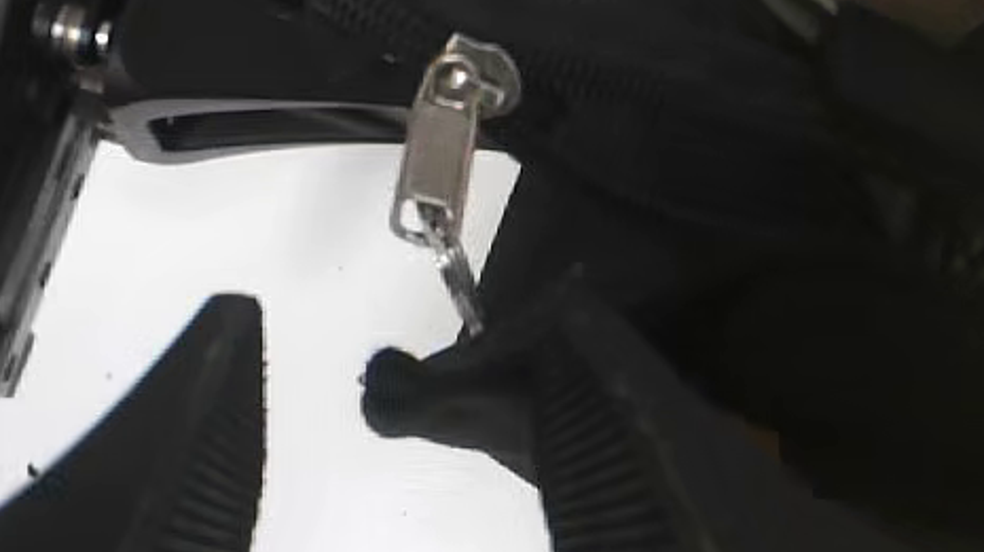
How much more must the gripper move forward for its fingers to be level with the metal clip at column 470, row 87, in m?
0.022

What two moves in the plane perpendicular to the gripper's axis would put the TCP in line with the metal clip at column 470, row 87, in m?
right 0.009, up 0.027

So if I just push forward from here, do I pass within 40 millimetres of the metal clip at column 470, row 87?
yes

